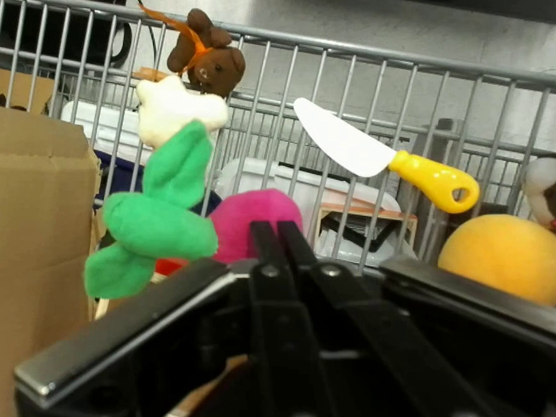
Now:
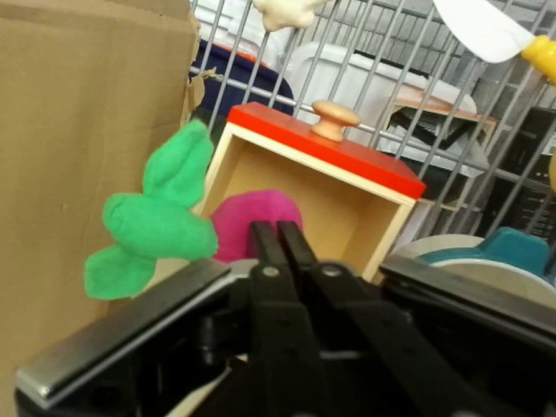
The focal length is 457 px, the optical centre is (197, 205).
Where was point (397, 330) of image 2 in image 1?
on the gripper
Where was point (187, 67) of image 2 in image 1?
[90, 200]
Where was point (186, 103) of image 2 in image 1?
[93, 234]
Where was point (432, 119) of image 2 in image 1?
[360, 221]
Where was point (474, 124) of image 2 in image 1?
[400, 223]
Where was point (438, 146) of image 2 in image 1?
[369, 246]
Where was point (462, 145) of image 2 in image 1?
[393, 243]
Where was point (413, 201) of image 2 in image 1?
hidden
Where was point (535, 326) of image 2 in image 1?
on the gripper
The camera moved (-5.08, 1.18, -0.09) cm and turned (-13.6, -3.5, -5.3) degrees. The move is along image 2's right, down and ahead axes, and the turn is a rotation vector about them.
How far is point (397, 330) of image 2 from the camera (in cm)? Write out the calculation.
Match in image 1: it moves with the camera, so can't triangulate
Depth ≈ 9.9 cm
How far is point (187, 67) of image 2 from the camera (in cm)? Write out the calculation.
Match in image 1: (90, 200)
Lens distortion: small
Without the rotation = (90, 200) rotated by (13.6, 3.5, 5.3) degrees = (122, 81)
Shift in x = 122 - 187 = -65 px
Pixels from centre = 122 - 197 = -75 px
Depth = (focal length * move right - pixels from centre * move ahead) / shift = (457 * (-5.08) - (-75) * (-0.09)) / (-65) = (-2321.56 - 6.75) / (-65) = -2328.31 / (-65) = 35.8 cm
